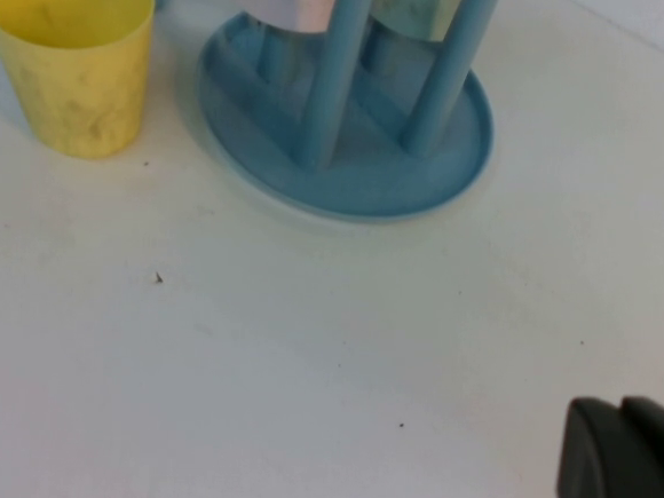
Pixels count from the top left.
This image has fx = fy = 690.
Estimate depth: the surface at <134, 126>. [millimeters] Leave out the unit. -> 397
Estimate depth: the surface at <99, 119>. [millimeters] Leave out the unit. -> 367
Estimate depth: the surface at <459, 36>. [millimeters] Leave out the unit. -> 376
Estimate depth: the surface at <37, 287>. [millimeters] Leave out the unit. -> 341
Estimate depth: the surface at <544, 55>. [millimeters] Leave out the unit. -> 525
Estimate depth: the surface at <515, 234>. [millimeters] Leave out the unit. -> 421
